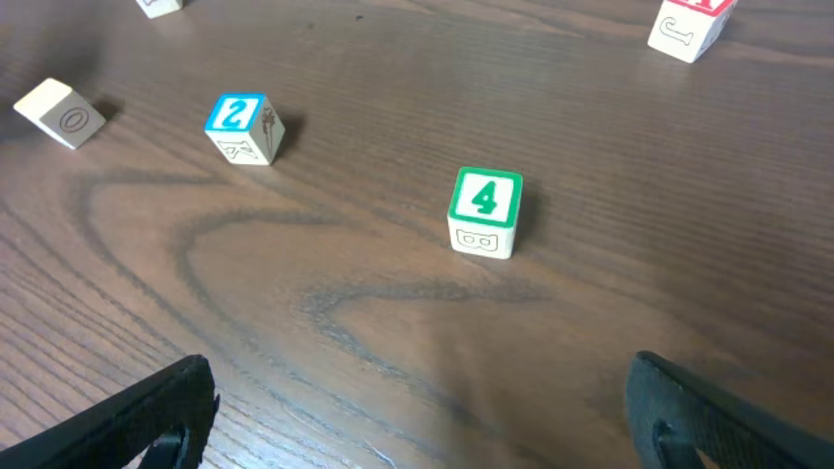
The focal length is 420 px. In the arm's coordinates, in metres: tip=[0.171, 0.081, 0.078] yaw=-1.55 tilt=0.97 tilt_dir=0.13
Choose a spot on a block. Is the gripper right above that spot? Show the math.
Block: at (485, 206)
Going straight down, the gripper lands at: (448, 429)
Error right in the picture ≈ 0.023 m
Error up in the picture ≈ 0.087 m
Picture right, in the arm's axes = (cos(yaw), sin(yaw)) = (cos(-1.55), sin(-1.55)) = (0.021, -1.000)
Picture up, in the arm's axes = (-sin(yaw), cos(yaw)) = (1.000, 0.021)
Move = error right × picture right + error up × picture up = 0.023 × (0.021, -1.000) + 0.087 × (1.000, 0.021) = (0.087, -0.021) m
New position = tip + move = (0.171, 0.081) + (0.087, -0.021) = (0.258, 0.060) m
Length of the move = √(0.087² + (-0.021)²) = 0.089 m
Lined up (within 0.02 m)? 0.089 ≥ 0.02, so no
